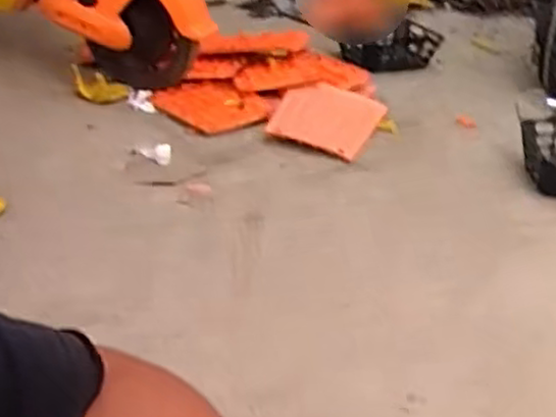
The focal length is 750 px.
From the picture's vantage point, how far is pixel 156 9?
1847 mm

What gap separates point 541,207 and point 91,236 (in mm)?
1006

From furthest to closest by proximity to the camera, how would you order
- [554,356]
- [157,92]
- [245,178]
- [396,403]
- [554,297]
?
[157,92], [245,178], [554,297], [554,356], [396,403]

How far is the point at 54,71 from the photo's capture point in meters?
2.005

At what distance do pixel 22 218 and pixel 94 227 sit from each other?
0.138 metres

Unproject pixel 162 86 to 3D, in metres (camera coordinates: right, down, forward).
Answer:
(-0.311, -0.331, 2.034)

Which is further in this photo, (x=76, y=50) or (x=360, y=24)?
(x=360, y=24)

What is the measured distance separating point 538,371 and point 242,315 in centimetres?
49.6

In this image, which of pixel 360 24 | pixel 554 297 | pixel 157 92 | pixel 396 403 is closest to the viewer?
pixel 396 403

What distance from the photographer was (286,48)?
2.079 m

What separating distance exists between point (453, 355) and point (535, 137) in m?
0.779

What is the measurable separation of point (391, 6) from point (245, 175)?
142.4 cm

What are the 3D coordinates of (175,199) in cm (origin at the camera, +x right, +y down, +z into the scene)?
(-20.8, -1.9, 154.2)

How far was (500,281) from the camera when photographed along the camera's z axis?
146.9 centimetres

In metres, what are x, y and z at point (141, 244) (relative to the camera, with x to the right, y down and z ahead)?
(-0.254, 0.066, 1.408)

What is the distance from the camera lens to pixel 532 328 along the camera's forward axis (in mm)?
1326

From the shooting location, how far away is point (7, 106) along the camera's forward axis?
1853 millimetres

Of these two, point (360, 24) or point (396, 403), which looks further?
point (360, 24)

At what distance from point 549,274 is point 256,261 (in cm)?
58.8

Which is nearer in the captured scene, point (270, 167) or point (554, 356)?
point (554, 356)

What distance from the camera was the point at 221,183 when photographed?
5.149ft

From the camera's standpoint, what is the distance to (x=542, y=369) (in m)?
1.228

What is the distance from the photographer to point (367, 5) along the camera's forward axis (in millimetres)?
2340
